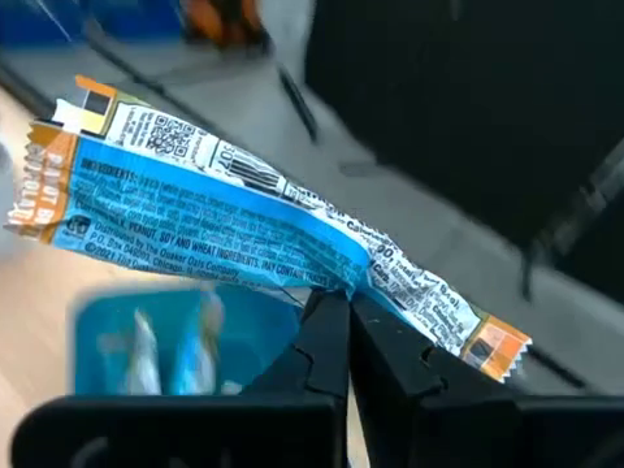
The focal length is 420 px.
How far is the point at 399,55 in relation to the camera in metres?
2.141

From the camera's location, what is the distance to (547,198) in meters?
1.758

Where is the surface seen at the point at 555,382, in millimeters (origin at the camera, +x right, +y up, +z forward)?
(823, -503, 1421)

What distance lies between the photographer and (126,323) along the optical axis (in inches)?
9.92

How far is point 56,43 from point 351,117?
1.871 meters

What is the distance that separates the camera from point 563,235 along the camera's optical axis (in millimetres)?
1739

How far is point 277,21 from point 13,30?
1.877 meters

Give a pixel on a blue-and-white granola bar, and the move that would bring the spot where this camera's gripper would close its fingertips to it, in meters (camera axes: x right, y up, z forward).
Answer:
(265, 228), offset (-0.020, 0.021, -0.006)

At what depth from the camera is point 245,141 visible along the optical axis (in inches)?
88.27

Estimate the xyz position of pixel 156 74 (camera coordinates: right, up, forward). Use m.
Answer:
(-0.945, 0.967, 2.555)

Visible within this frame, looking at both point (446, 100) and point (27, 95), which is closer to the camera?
point (27, 95)

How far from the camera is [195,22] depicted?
292.7 centimetres

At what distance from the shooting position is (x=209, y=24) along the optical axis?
2.892 m

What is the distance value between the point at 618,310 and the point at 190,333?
2.065 meters

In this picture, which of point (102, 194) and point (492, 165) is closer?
point (102, 194)

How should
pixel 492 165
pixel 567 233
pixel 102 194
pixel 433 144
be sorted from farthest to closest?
pixel 433 144
pixel 492 165
pixel 567 233
pixel 102 194

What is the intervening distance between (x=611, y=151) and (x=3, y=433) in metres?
1.852

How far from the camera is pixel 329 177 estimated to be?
214.4 centimetres
